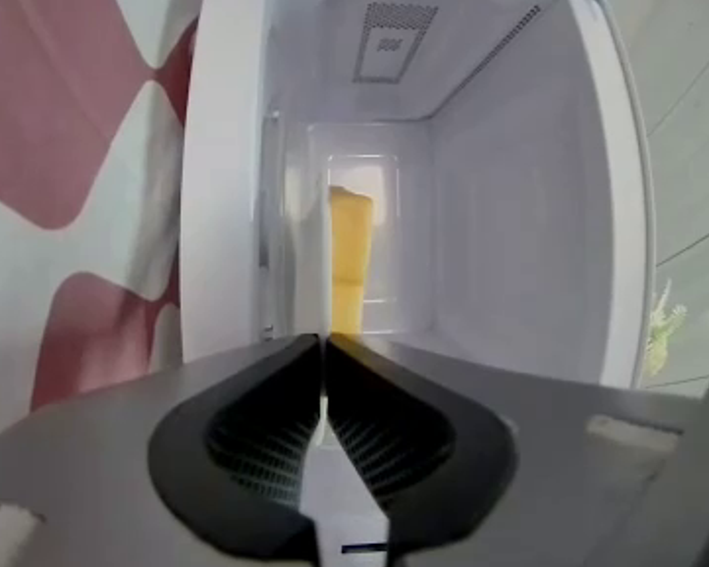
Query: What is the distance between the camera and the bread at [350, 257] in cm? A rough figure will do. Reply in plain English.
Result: Judging by eye, the bread at [350, 257] is 13 centimeters from the camera.
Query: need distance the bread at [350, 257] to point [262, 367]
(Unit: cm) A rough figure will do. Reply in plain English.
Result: A string stretched from the bread at [350, 257] to point [262, 367] would measure 6 centimeters.
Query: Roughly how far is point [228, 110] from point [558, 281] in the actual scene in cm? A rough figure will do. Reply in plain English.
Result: As the crow flies, point [228, 110] to point [558, 281] is 20 centimeters.
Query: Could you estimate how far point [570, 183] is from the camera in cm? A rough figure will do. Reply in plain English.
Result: The range from the camera to point [570, 183] is 15 centimeters.
